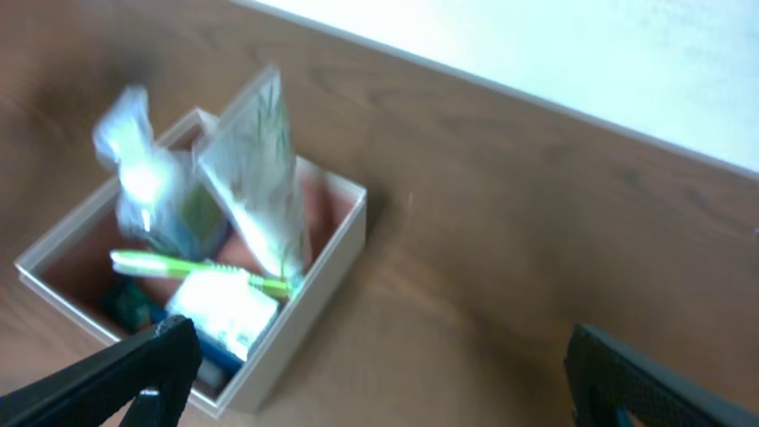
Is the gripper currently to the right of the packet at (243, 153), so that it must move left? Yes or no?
Yes
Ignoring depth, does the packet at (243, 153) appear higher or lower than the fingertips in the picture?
Higher
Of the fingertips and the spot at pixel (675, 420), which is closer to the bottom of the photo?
The spot at pixel (675, 420)
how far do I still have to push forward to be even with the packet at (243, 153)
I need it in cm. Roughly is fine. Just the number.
15
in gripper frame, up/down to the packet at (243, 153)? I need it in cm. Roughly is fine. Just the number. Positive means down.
-1
